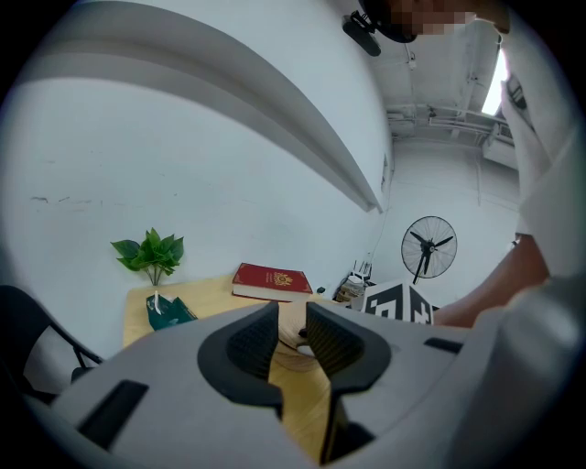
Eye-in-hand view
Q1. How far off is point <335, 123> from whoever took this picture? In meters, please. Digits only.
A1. 0.573

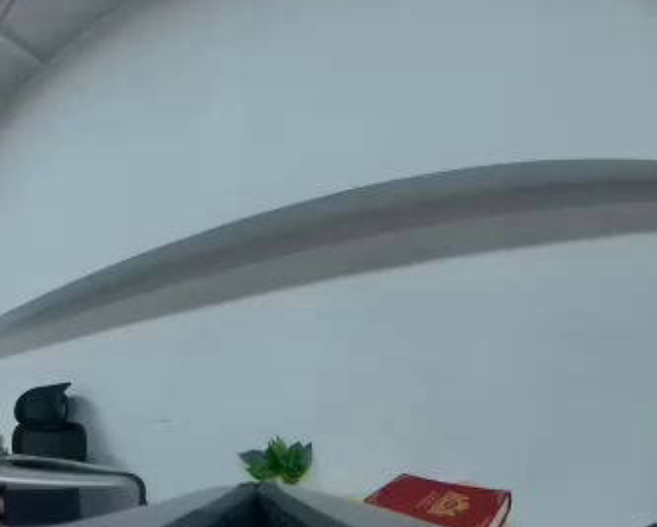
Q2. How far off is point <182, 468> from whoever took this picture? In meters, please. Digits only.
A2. 0.718

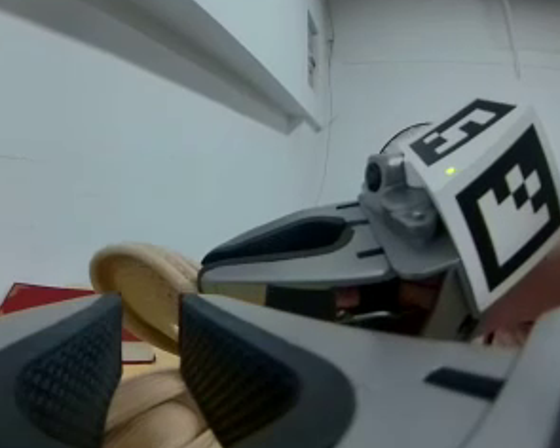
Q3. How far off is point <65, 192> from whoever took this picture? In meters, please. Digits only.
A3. 0.501

